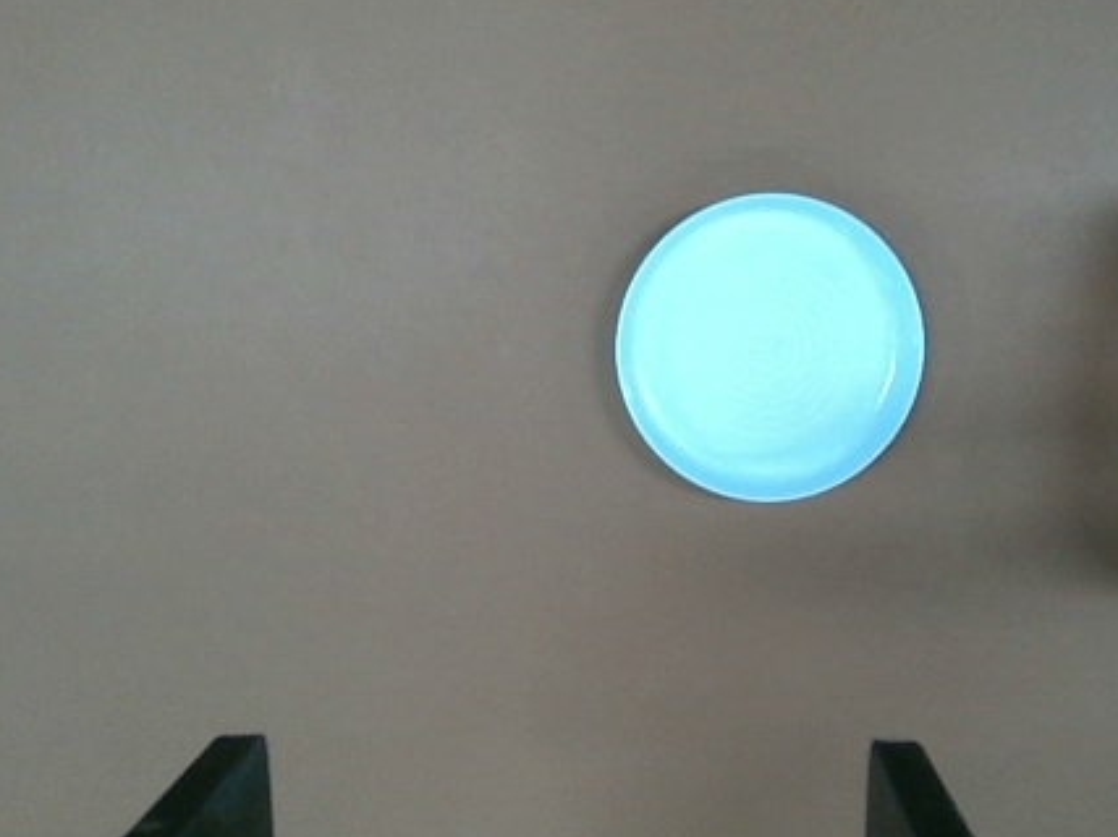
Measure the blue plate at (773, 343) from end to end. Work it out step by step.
Real span ~ 18.9 cm
Edges: (659, 457), (881, 235)
Span in pixels = sqrt((881 - 659)**2 + (457 - 235)**2) = 314 px
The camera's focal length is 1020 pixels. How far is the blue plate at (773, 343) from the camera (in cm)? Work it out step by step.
Distance = focal length * real span / span in pixels = 1020 * 18.9 / 314 = 61.4 cm
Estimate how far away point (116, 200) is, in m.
0.614
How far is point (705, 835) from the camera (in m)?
0.662
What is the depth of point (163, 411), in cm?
62.8
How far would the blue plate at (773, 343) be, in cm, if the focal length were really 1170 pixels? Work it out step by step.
Distance = focal length * real span / span in pixels = 1170 * 18.9 / 314 = 70.4 cm
